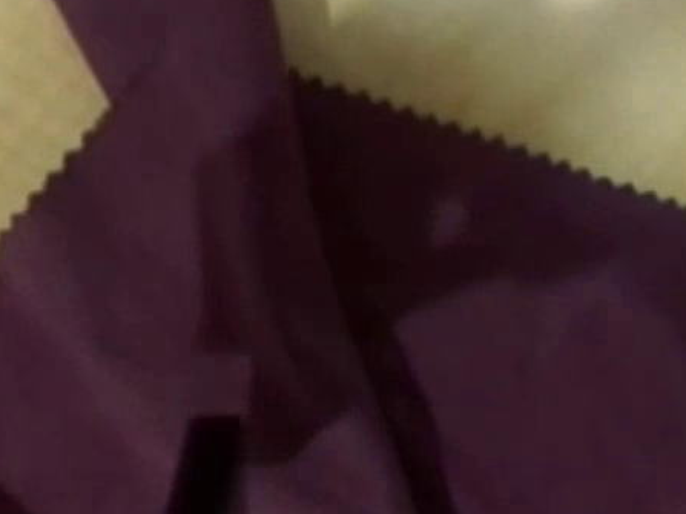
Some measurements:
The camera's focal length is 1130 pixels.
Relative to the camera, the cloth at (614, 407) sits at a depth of nineteen centimetres.
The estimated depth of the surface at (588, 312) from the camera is nineteen centimetres.
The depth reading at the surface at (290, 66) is eighteen centimetres.
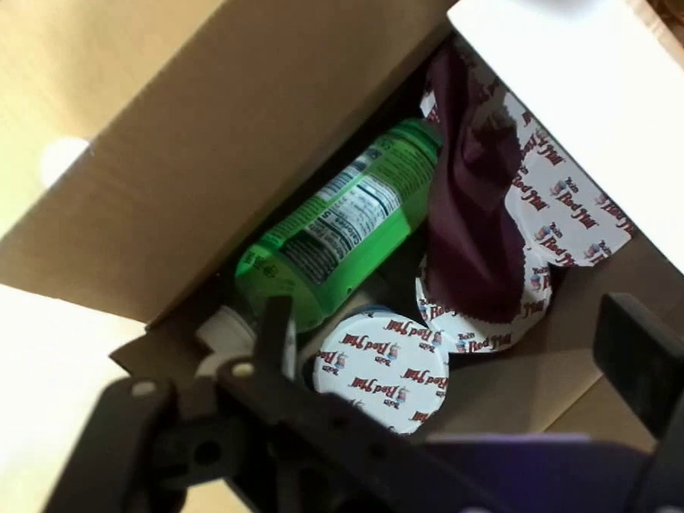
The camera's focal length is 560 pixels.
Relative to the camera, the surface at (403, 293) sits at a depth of forty-two centimetres.
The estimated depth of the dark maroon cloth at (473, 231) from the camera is thirty-six centimetres.
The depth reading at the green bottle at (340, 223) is thirty-four centimetres.
